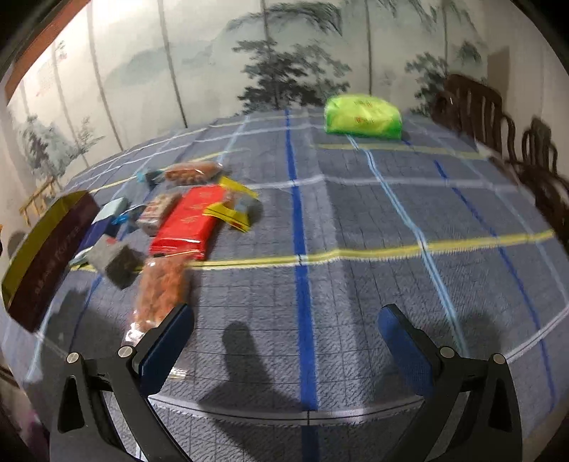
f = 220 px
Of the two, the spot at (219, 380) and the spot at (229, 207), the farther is the spot at (229, 207).
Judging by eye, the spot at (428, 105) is 34.7 inches from the camera.
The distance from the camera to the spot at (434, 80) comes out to 29.9 inches.
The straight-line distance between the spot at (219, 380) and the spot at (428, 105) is 56.8 inches.
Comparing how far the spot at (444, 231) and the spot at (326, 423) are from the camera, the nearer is the spot at (326, 423).
